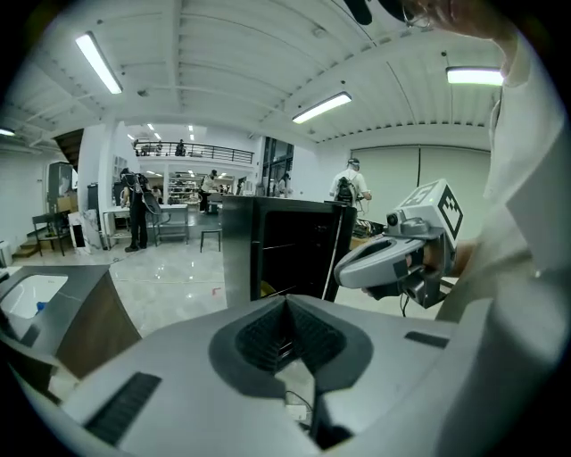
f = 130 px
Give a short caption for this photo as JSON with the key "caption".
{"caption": "Wide-angle view from a gripper in a bright white workspace with people in the background"}

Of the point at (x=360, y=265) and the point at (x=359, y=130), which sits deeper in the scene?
The point at (x=359, y=130).

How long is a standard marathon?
About 42.2 kilometers

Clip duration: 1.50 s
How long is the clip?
The clip lasts 1.50 s.

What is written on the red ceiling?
The ceiling is white, with no visible writing.

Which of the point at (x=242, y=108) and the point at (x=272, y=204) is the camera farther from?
The point at (x=242, y=108).

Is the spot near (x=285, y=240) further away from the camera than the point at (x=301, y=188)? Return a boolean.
False

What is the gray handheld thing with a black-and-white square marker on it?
A hand-held gripper

